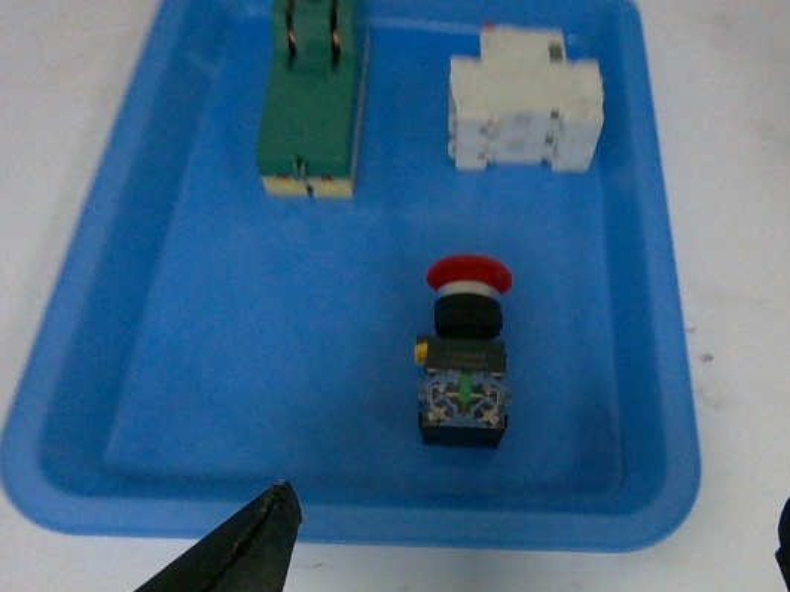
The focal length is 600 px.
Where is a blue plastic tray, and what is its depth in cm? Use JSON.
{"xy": [195, 374], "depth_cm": 26.3}
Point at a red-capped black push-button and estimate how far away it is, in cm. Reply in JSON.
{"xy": [464, 374], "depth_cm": 23.4}
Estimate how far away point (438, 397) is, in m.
0.23
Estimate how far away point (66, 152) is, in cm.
30.9
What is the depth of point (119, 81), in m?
0.33
